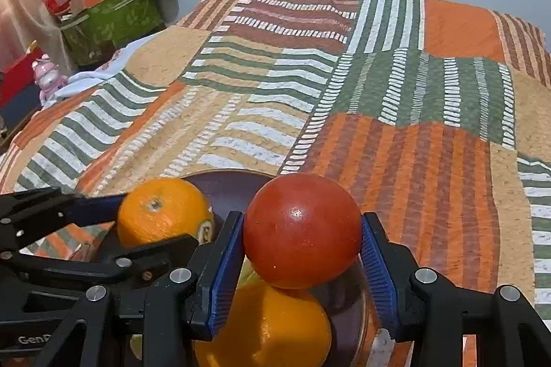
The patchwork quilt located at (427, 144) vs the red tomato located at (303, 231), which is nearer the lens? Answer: the red tomato
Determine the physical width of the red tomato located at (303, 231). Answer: around 4.4 cm
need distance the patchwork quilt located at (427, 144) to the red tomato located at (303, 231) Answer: around 18.2 cm
